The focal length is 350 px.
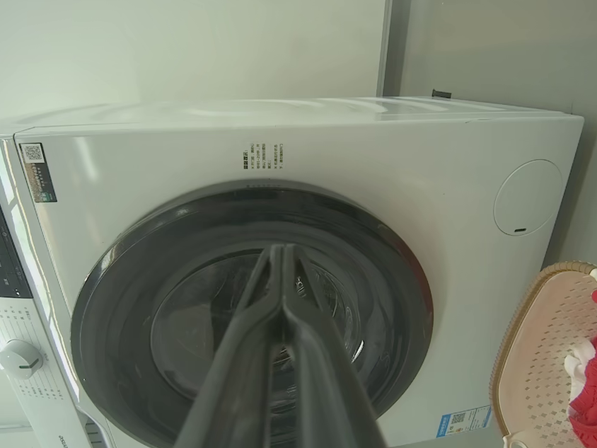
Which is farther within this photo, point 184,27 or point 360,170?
point 184,27

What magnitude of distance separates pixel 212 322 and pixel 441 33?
0.82 metres

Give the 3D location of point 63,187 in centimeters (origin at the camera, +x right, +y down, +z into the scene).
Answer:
(-26.6, -4.1, 39.5)

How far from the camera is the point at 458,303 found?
530mm

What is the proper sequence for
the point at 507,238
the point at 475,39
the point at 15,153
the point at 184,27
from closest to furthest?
the point at 15,153 → the point at 507,238 → the point at 475,39 → the point at 184,27

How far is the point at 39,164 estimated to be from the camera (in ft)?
1.26

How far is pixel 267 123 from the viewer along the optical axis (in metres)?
0.42

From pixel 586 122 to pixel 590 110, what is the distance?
0.054ft

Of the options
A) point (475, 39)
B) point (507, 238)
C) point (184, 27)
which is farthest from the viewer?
point (184, 27)

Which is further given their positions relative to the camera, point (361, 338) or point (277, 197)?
point (361, 338)

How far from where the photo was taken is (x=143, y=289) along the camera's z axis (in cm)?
43.4

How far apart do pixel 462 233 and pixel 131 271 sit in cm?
43.8

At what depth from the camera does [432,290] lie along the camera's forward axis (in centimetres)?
51.2

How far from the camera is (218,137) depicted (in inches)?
15.75

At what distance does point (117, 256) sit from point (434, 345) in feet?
1.60

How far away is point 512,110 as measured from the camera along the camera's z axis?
1.716 ft

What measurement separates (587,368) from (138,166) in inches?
23.50

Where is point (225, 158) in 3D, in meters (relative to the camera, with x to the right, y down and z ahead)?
(-0.084, -0.075, 0.408)

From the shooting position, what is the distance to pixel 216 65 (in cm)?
96.6

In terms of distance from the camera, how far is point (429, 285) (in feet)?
1.67

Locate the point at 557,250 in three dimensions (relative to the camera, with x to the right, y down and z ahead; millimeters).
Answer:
(405, 42, 535)

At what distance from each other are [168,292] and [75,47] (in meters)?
0.81
